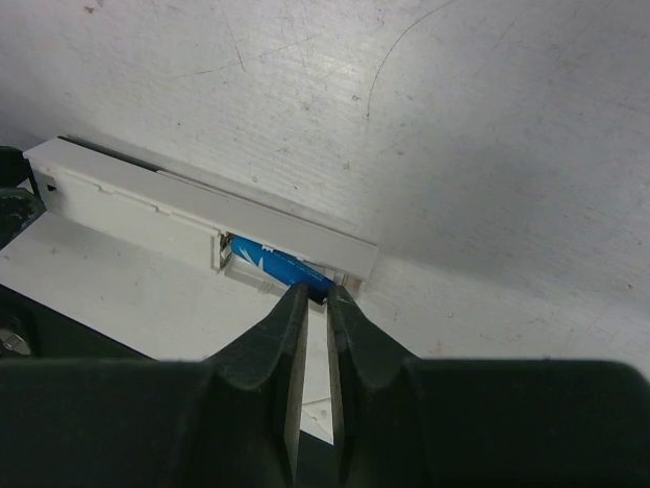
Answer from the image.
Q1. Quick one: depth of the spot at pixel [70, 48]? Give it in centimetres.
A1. ~15.7 cm.

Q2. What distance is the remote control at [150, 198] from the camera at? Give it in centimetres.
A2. ~15.8 cm.

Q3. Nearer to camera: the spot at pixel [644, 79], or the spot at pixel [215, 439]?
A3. The spot at pixel [215, 439].

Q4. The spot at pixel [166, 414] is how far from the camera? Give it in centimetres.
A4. ~3.1 cm.

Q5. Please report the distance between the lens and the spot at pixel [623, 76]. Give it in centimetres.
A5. ~10.7 cm.

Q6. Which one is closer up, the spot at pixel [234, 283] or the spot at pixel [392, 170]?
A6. The spot at pixel [392, 170].

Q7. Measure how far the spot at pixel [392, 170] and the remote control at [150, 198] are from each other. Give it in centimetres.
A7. ~9.3 cm.

